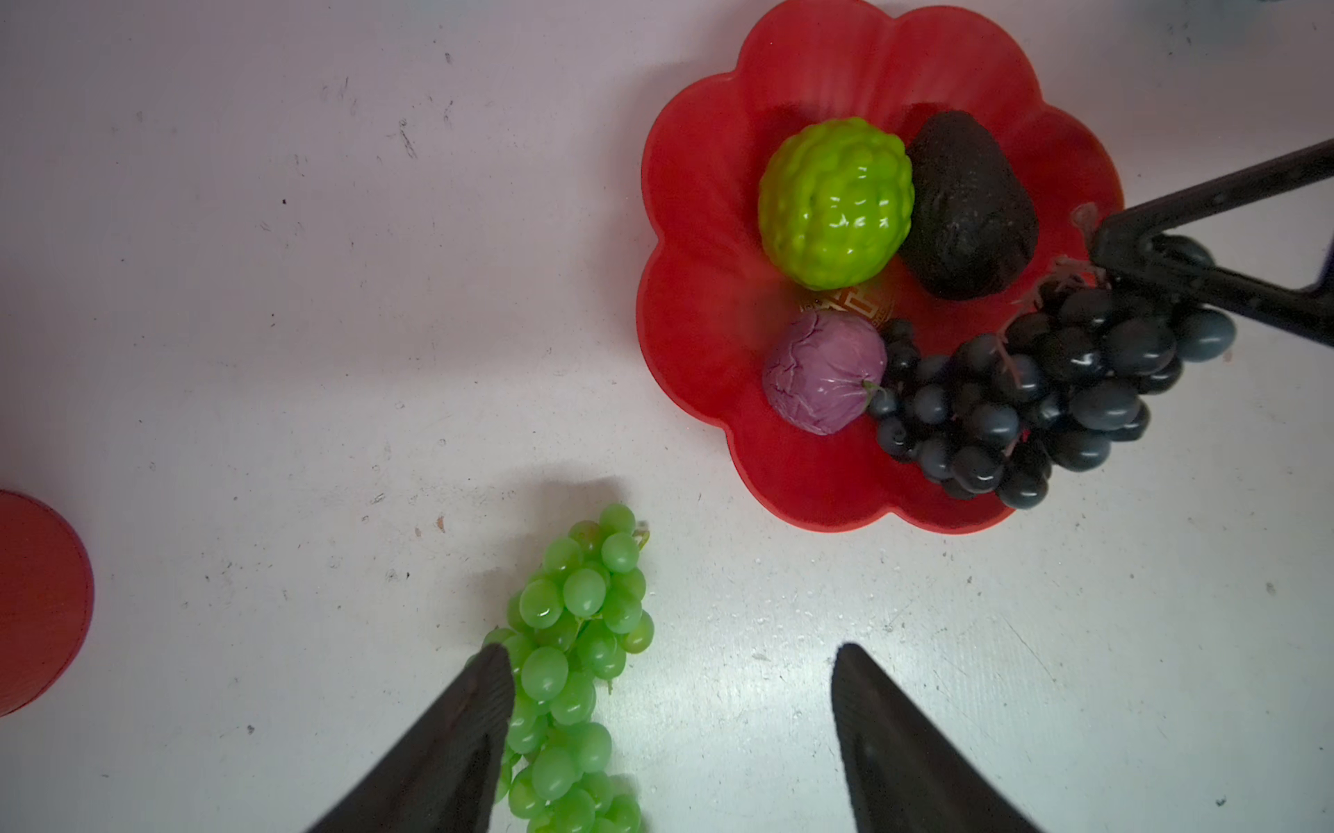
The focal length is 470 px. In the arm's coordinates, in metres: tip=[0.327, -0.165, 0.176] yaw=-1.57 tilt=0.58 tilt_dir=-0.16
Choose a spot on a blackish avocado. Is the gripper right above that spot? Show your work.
Blackish avocado: pixel (970, 244)
Spot straight below the gripper: (639, 552)
Error right in the image: about 0.163 m
Error up in the image: about 0.141 m
Image right, in the arm's axes = (cos(yaw), sin(yaw)) = (cos(-1.57), sin(-1.57)) = (0.001, -1.000)
Image up, in the arm's axes = (-sin(yaw), cos(yaw)) = (1.000, 0.001)
Move = error right * image right + error up * image up = 0.163 * (0.001, -1.000) + 0.141 * (1.000, 0.001) = (0.141, -0.163) m
Goal = tip + move = (0.327, -0.165) + (0.141, -0.163) = (0.468, -0.328) m
Distance to move = sqrt(0.141^2 + (-0.163)^2) = 0.216 m
Lined up (within 0.02 m)? 0.216 >= 0.02, so no
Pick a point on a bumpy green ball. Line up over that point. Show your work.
Bumpy green ball: pixel (836, 186)
Spot straight below the gripper: (639, 552)
Error right in the image: about 0.088 m
Error up in the image: about 0.158 m
Image right, in the arm's axes = (cos(yaw), sin(yaw)) = (cos(-1.57), sin(-1.57)) = (0.001, -1.000)
Image up, in the arm's axes = (-sin(yaw), cos(yaw)) = (1.000, 0.001)
Move = error right * image right + error up * image up = 0.088 * (0.001, -1.000) + 0.158 * (1.000, 0.001) = (0.158, -0.088) m
Goal = tip + move = (0.327, -0.165) + (0.158, -0.088) = (0.485, -0.253) m
Distance to move = sqrt(0.158^2 + (-0.088)^2) = 0.181 m
Lined up before moving (within 0.02 m)? 0.181 >= 0.02, so no
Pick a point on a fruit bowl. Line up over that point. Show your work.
Fruit bowl: pixel (831, 59)
Spot straight below the gripper: (639, 552)
Error right in the image: about 0.100 m
Error up in the image: about 0.238 m
Image right, in the arm's axes = (cos(yaw), sin(yaw)) = (cos(-1.57), sin(-1.57)) = (0.001, -1.000)
Image up, in the arm's axes = (-sin(yaw), cos(yaw)) = (1.000, 0.001)
Move = error right * image right + error up * image up = 0.100 * (0.001, -1.000) + 0.238 * (1.000, 0.001) = (0.238, -0.100) m
Goal = tip + move = (0.327, -0.165) + (0.238, -0.100) = (0.565, -0.265) m
Distance to move = sqrt(0.238^2 + (-0.100)^2) = 0.258 m
Lined up before moving (within 0.02 m)? 0.258 >= 0.02, so no
